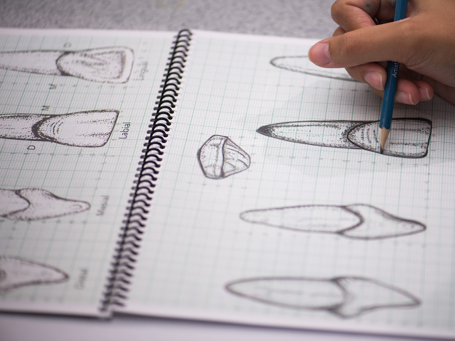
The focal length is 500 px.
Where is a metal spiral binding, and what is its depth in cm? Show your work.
Position in the image: (145, 178)
Edges: (106, 309), (185, 29)
Apparent span = sqrt((185 - 106)^2 + (309 - 29)^2) = 291 px
True span ≈ 17.8 cm
Depth = focal length * true span / apparent span = 500 * 17.8 / 291 = 30.6 cm
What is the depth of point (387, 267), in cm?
28.2
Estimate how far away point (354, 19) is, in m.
0.328
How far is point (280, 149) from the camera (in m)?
0.320
